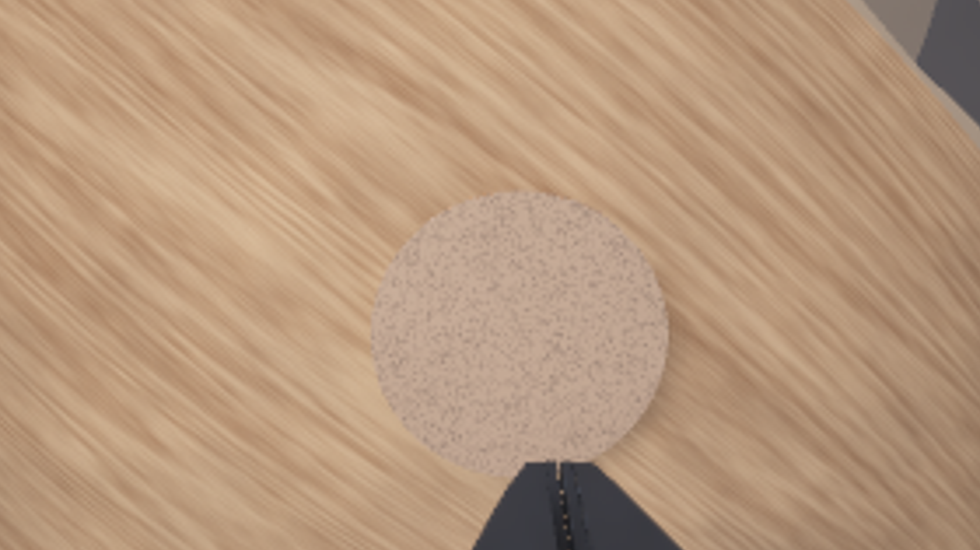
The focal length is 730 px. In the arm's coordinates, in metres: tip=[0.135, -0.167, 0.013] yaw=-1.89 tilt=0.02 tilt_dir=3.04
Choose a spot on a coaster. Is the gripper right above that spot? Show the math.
Coaster: at (519, 334)
Where the gripper would land: (540, 353)
Error right in the image ~ -0.006 m
Error up in the image ~ 0.006 m
Image right, in the arm's axes = (cos(yaw), sin(yaw)) = (cos(-1.89), sin(-1.89)) = (-0.314, -0.949)
Image up, in the arm's axes = (-sin(yaw), cos(yaw)) = (0.949, -0.314)
Move = error right * image right + error up * image up = -0.006 * (-0.314, -0.949) + 0.006 * (0.949, -0.314) = (0.008, 0.004) m
Goal = tip + move = (0.135, -0.167) + (0.008, 0.004) = (0.143, -0.163) m
Length of the move = sqrt(0.008**2 + 0.004**2) = 0.009 m
Lined up (within 0.02 m)? 0.009 < 0.02, so yes
